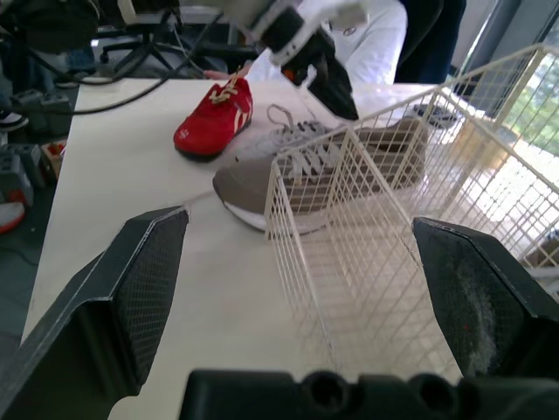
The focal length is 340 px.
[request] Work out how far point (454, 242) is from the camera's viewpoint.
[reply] Around 0.078m
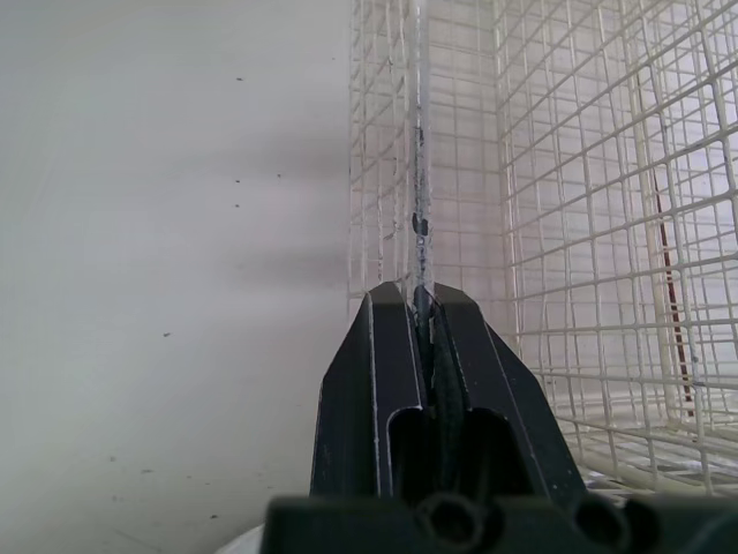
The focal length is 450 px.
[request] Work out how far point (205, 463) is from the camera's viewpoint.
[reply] Around 0.160m
